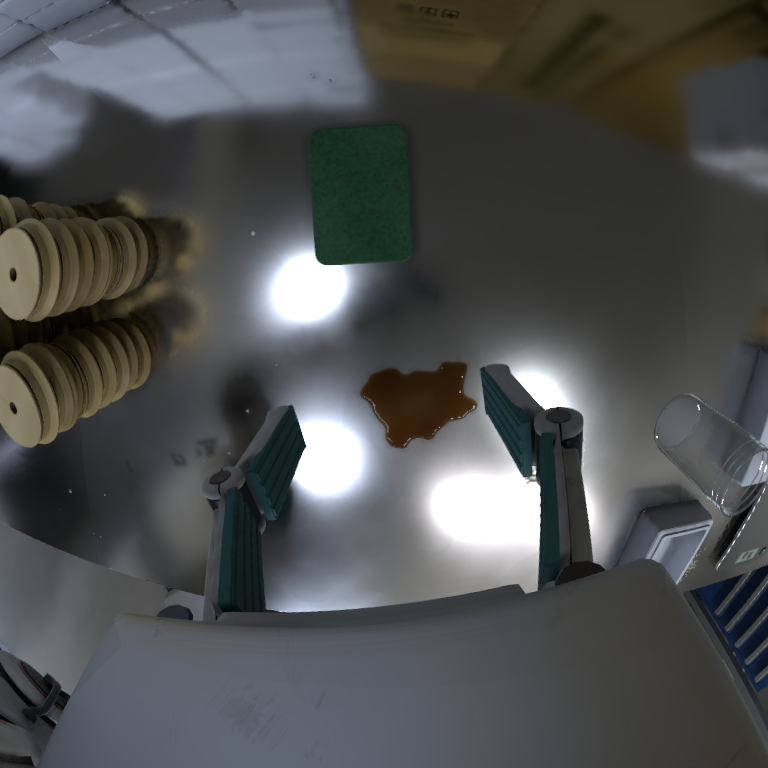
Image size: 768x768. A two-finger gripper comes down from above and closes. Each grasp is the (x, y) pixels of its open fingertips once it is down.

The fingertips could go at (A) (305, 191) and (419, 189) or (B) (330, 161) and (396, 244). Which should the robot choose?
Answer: A

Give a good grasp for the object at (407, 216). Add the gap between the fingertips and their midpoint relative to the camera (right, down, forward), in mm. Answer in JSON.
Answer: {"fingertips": [[303, 202], [424, 194]], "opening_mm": 86, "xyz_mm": [-15, -132, 252]}

